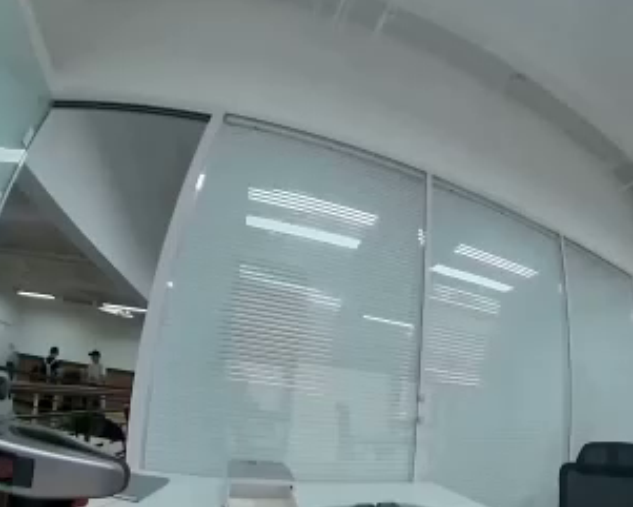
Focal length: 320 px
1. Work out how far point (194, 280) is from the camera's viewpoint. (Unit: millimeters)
1215 millimeters
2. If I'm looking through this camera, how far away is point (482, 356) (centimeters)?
131.8 centimeters
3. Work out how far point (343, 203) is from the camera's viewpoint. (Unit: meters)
1.499 meters
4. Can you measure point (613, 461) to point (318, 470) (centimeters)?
140.4 centimeters
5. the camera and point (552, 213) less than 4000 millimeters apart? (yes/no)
Yes
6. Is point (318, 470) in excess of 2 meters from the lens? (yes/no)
No
